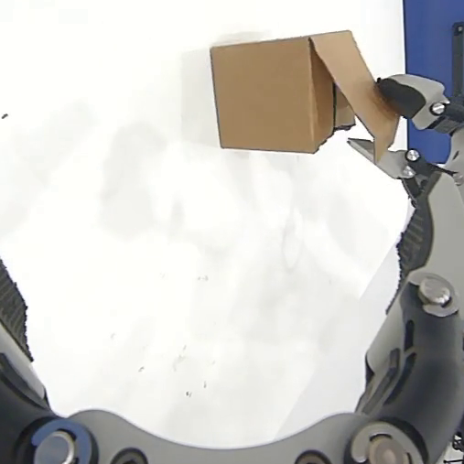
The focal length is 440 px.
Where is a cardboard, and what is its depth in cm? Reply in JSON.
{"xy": [281, 96], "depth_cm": 31.3}
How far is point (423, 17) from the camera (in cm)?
78.3
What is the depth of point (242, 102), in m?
0.33
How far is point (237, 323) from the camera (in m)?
0.39
